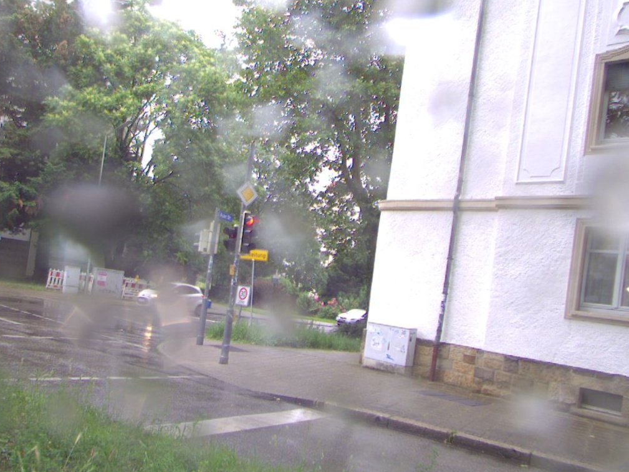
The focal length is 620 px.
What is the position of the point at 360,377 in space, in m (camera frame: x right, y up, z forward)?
(0.92, -2.84, 12.87)

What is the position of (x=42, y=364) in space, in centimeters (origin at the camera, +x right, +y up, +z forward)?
(-419, -189, 892)

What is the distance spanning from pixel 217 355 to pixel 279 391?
4422mm

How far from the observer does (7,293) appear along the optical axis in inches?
1045

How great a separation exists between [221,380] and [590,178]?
768cm

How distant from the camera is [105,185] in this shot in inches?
1346

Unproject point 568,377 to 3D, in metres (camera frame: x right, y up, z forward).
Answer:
(4.59, -2.52, 11.82)

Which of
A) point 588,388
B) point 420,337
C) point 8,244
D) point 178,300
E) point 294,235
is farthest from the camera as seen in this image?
point 8,244

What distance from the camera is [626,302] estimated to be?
475 inches

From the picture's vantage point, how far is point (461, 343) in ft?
44.7

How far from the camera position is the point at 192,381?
32.6 ft

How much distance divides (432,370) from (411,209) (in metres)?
3.62

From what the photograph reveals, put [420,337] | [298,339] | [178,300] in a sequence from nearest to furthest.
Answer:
1. [420,337]
2. [298,339]
3. [178,300]

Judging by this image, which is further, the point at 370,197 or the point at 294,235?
the point at 370,197

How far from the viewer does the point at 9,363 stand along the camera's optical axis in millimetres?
8516

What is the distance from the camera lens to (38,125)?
33665 millimetres

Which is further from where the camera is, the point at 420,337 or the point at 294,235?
the point at 294,235

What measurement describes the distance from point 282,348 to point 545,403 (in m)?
7.35

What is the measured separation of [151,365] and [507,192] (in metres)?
7.88

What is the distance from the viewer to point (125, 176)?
34041 mm

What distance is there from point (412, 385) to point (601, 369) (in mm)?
3474

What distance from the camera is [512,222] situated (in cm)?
1304

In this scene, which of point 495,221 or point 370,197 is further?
point 370,197
